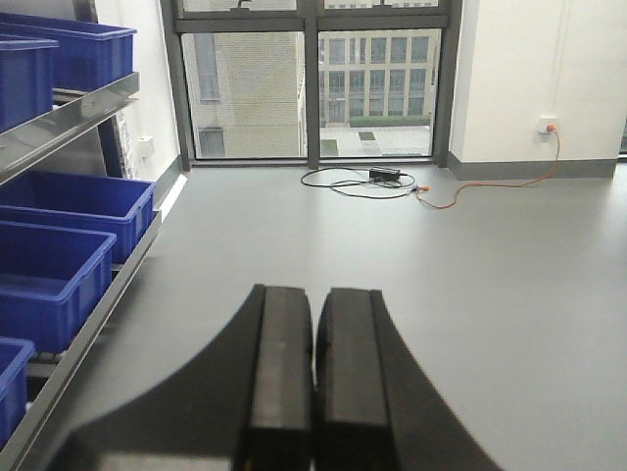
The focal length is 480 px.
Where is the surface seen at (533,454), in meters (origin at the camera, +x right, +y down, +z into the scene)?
(0.537, 0.578, 1.161)

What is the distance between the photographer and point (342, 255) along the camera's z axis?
2.07 m

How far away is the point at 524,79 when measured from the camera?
9.269 ft

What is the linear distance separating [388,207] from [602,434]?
1471mm

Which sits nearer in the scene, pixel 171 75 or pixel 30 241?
pixel 30 241

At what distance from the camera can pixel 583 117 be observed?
2.80m

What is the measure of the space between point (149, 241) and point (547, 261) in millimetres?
1565

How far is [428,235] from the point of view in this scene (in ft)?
7.27

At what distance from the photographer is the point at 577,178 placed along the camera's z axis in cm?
286.0

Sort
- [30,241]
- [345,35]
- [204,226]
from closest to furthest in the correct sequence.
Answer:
[30,241] < [204,226] < [345,35]

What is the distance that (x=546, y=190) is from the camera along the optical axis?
268.1cm

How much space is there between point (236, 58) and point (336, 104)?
0.72 metres

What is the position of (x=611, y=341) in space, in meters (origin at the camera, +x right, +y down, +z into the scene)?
(0.946, 0.406, 1.522)

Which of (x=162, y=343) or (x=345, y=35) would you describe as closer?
(x=162, y=343)

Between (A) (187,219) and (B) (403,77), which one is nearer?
(A) (187,219)

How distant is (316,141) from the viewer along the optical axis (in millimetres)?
3193

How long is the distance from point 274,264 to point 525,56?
6.320 ft

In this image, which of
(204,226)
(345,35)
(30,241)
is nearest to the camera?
(30,241)

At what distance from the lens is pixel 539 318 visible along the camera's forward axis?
164.5cm

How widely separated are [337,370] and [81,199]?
6.464 ft

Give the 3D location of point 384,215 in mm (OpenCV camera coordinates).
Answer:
(390, 18, 2436)

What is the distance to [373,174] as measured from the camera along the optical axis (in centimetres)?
294.2

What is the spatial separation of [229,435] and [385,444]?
2.4cm
